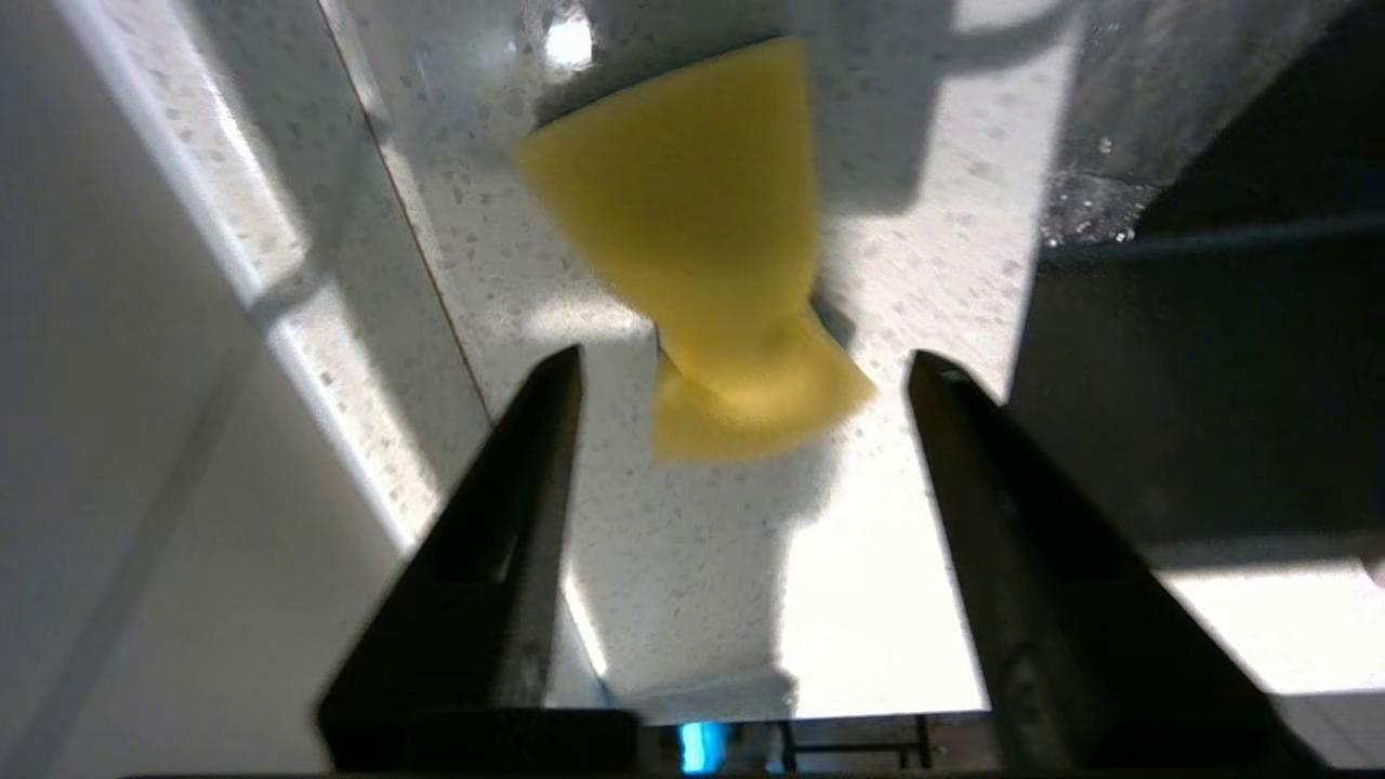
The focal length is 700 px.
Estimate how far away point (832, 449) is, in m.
0.23
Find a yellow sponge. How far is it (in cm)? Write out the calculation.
Position in the image: (694, 216)
Endpoints: (652, 78), (778, 451)
Size in the image = √((778 − 652)² + (451 − 78)²) = 394 px
Real size ≈ 9.9 cm
Depth = focal length × real size ÷ size in the image = 700 × 9.9 ÷ 394 = 17.6 cm
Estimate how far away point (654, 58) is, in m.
0.15
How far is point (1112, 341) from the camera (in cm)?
38.0
